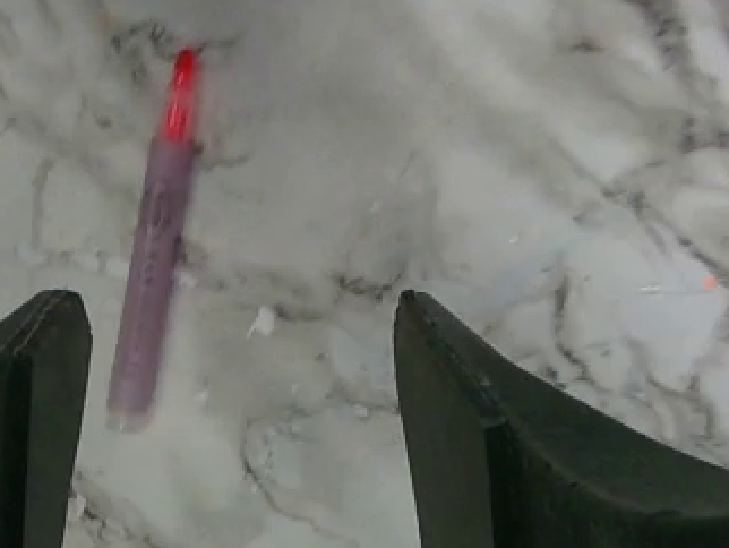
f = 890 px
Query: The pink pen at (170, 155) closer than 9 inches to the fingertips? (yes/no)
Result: yes
